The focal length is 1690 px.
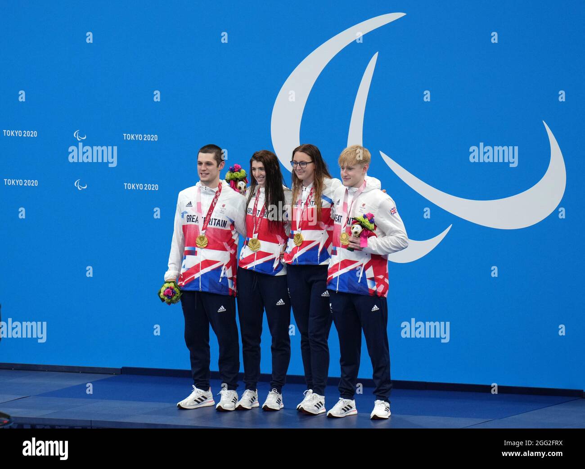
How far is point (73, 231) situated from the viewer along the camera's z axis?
14727 mm

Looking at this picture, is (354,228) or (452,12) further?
(452,12)

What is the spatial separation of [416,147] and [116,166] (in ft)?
9.43

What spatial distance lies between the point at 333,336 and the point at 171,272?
2.59m

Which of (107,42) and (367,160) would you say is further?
(107,42)

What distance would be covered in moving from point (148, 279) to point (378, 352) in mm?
4441

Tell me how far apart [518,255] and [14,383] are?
4.22m

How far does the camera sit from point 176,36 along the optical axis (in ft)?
46.6

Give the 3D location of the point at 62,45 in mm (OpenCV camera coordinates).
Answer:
(-2012, -1650, 14734)

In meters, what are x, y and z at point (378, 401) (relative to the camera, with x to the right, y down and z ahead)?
(0.53, 1.03, 10.45)

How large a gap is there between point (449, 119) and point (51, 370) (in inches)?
173

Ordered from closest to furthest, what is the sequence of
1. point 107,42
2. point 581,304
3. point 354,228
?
point 354,228 < point 581,304 < point 107,42

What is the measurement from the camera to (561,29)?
1226cm

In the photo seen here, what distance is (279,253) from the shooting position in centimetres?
1092

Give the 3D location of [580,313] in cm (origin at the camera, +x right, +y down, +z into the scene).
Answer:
(209, 58, 1222)

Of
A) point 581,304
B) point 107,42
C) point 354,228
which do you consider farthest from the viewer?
point 107,42

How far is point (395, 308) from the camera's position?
13.2 meters

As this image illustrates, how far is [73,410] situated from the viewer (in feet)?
37.6

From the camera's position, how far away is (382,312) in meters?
10.4

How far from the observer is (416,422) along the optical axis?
33.9ft

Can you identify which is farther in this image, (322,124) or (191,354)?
(322,124)

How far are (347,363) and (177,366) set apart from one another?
4.04 metres

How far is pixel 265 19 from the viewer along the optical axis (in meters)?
13.8
